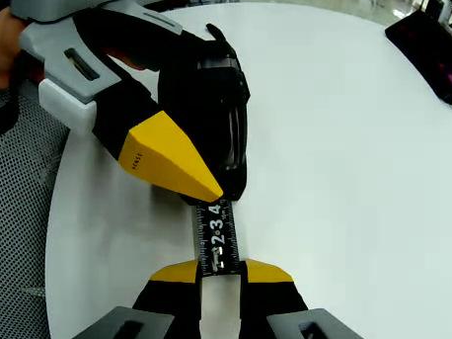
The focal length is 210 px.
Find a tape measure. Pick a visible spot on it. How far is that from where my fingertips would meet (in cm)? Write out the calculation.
Where the fingertips would meet: pixel (227, 251), depth ≈ 12.5 cm
Tape measure: pixel (213, 216), depth ≈ 11.9 cm
Forward = object depth - fingertip depth = 11.9 - 12.5 = -0.6 cm
Right of the fingertips ≈ -0.9 cm
Down from the fingertips ≈ -2.6 cm
Distance = √(forward² + right² + down²) = √((-0.6)² + (-0.9)² + (-2.6)²) = 2.8 cm
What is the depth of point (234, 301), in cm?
11.4
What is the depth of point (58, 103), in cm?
6.9
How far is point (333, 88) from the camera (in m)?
0.208
